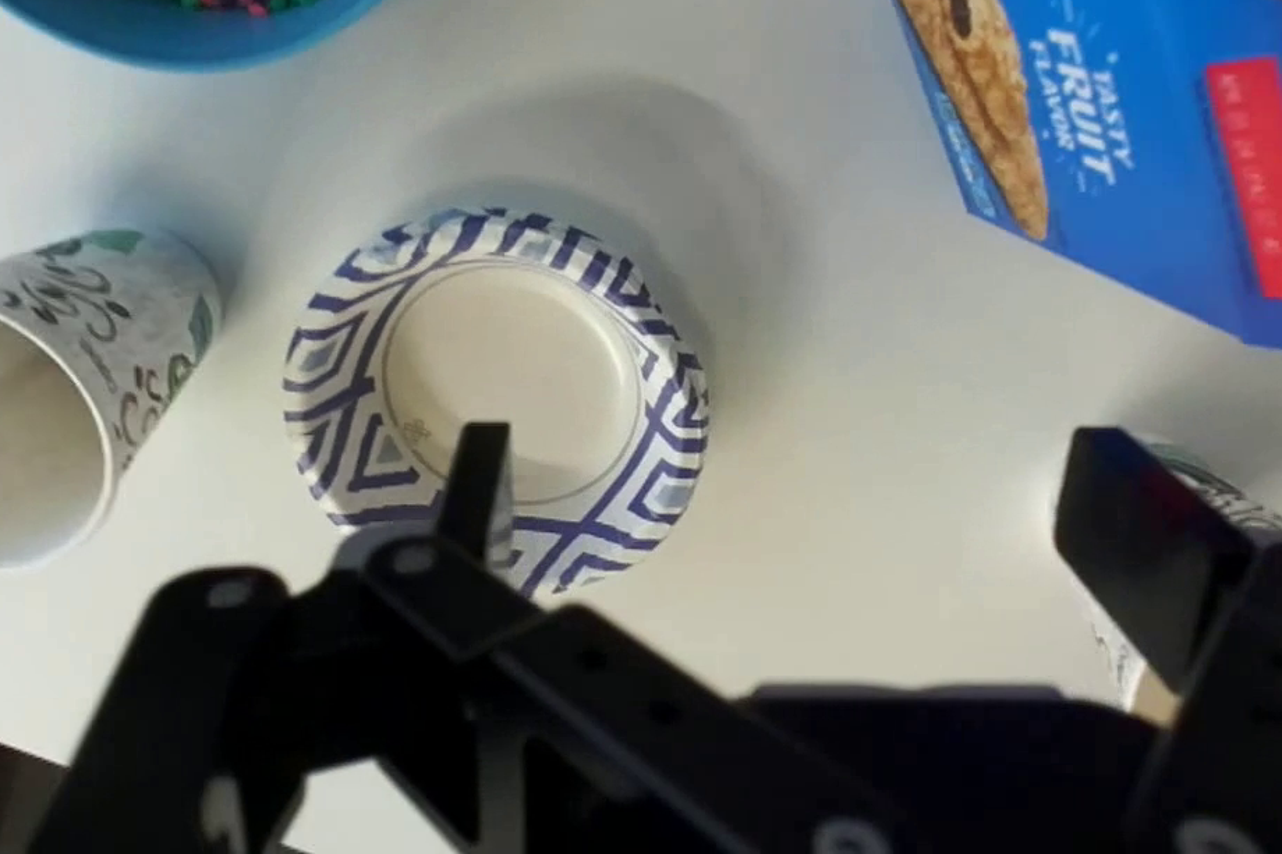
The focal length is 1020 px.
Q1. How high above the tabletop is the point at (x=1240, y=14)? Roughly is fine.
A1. 16 centimeters

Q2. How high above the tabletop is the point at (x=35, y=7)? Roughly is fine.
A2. 6 centimeters

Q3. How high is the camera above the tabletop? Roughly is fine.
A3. 36 centimeters

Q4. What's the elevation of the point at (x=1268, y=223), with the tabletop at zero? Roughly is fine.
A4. 16 centimeters

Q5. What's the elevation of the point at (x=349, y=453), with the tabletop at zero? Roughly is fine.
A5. 3 centimeters

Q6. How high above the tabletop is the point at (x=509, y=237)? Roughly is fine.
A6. 3 centimeters

